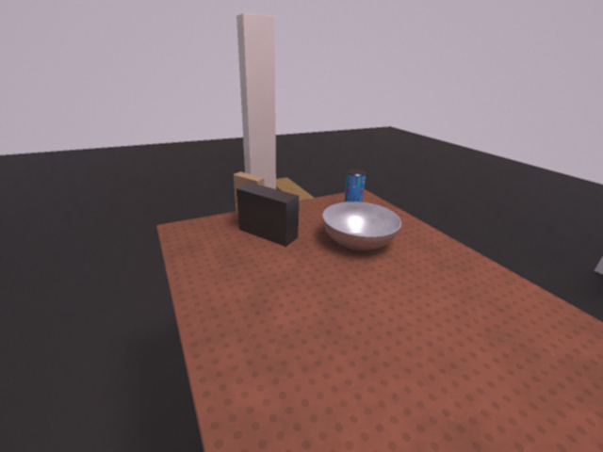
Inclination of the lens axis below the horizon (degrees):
28
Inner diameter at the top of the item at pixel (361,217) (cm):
18.7
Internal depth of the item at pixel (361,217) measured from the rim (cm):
6.7
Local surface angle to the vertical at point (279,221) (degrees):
0
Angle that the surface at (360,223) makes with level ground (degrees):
40
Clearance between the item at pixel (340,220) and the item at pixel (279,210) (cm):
6.0
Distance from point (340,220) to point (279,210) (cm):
19.5
